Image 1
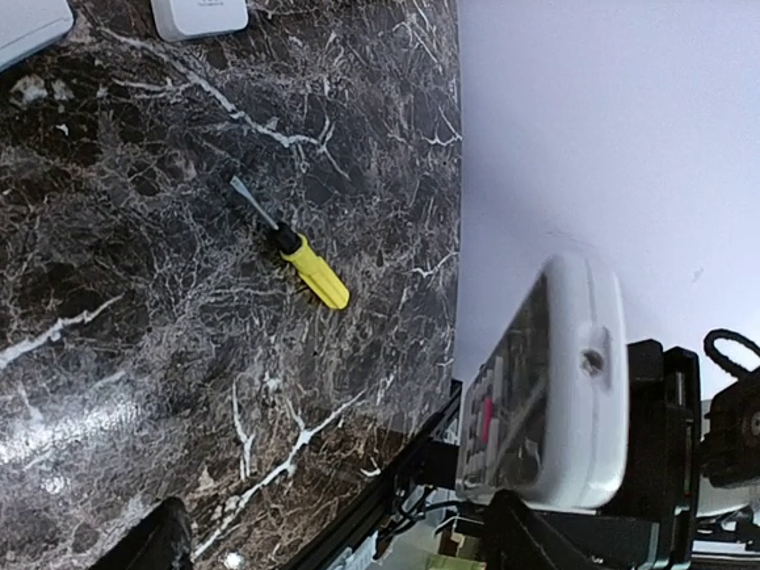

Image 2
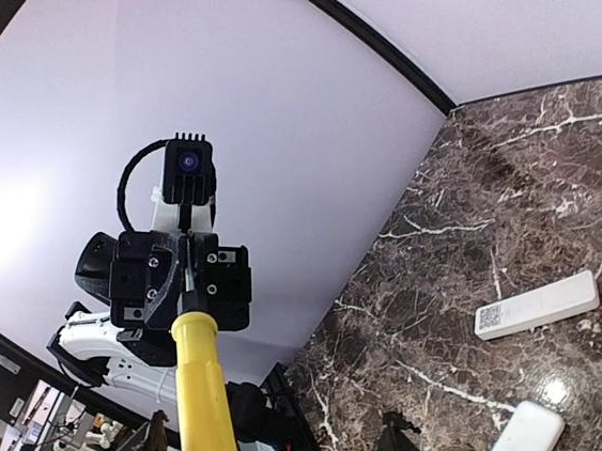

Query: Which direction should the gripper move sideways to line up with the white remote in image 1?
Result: Left
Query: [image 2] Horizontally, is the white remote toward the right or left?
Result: Right
